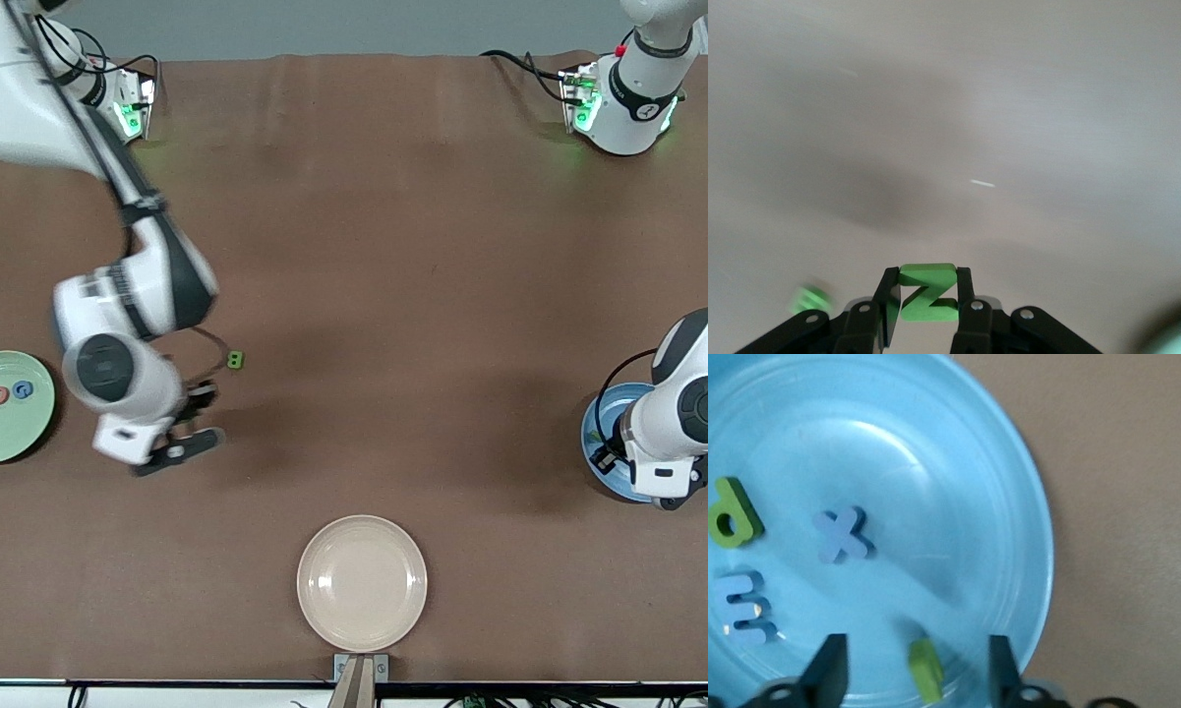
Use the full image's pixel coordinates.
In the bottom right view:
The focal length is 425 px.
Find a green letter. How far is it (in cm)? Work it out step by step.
Pixel: (927, 669)
Edges: (914, 641), (938, 700)
Apparent span = sqrt((938 - 914)^2 + (700 - 641)^2) = 64 px
Physical span ≈ 2.8 cm
Distance = focal length * physical span / apparent span = 425 * 2.8 / 64 = 18.6 cm
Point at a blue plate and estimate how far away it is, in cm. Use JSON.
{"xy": [949, 420], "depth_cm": 17.8}
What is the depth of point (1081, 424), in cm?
18.1
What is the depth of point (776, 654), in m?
0.215
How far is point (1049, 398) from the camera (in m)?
0.181
